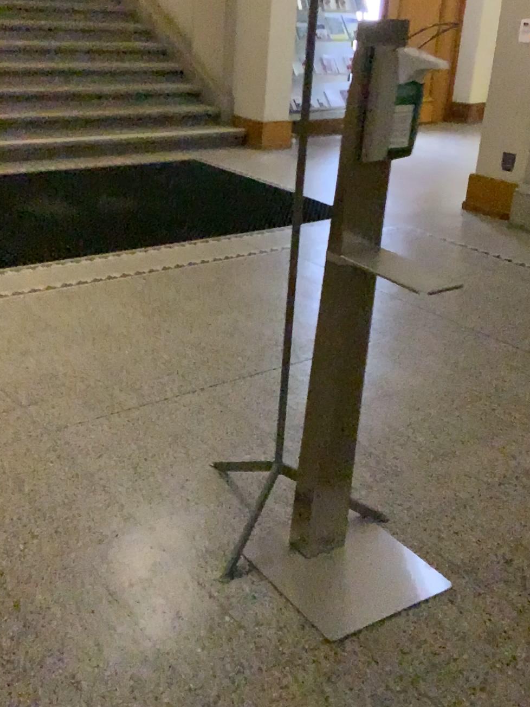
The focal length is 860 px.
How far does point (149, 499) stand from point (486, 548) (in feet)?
3.06

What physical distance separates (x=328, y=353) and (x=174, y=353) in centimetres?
143

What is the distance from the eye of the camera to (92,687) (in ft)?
6.03

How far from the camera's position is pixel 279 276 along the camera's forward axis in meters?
4.34

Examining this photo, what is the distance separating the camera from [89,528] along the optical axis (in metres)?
2.33

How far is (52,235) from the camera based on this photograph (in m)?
4.69

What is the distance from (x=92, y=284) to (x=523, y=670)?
272 centimetres

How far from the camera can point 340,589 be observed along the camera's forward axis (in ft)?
7.12

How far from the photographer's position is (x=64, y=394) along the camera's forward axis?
9.95 feet

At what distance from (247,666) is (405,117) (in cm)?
123

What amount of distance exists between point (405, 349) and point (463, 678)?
1.81 meters

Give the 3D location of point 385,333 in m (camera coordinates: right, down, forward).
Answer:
(0.52, -0.09, 3.73)

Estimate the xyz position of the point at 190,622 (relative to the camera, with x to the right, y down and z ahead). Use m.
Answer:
(-0.17, 0.61, 2.03)

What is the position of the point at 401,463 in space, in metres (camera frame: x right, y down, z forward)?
(0.43, 0.34, 2.75)

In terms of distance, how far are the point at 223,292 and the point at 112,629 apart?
7.53ft

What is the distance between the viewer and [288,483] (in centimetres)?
261

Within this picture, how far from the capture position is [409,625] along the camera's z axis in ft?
6.81

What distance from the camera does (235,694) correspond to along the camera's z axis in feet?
6.05
